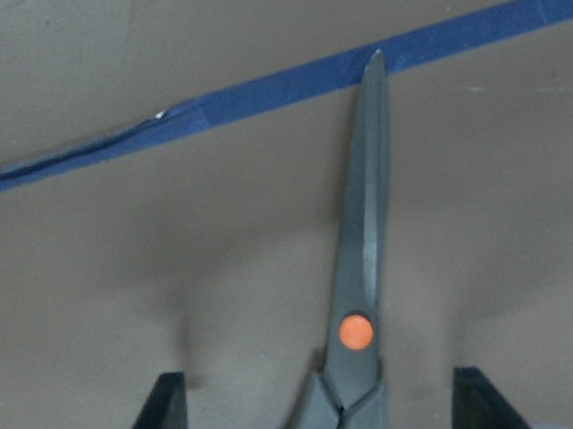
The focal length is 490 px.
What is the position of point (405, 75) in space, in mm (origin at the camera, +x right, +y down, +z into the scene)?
(35, -41, 144)

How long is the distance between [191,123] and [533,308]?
0.12 m

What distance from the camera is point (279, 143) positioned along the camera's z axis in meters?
0.15

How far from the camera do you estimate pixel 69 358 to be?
0.503 feet

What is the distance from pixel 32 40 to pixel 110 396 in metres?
0.11

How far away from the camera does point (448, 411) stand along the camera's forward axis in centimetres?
15.6

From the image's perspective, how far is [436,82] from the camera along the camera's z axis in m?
0.14

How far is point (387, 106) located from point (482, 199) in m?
0.04

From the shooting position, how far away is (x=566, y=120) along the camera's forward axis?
146 millimetres

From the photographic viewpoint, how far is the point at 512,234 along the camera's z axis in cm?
15.0

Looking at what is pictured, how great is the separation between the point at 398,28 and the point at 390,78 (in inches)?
0.57

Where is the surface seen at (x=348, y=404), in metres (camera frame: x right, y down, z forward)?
(0.018, 0.057, 0.147)

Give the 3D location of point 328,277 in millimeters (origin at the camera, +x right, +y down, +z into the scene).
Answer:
(13, 19, 151)

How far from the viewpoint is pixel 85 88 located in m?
0.14

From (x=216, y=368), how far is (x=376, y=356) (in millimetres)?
50

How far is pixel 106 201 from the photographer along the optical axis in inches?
5.80

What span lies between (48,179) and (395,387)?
0.12m

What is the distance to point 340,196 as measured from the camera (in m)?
0.15
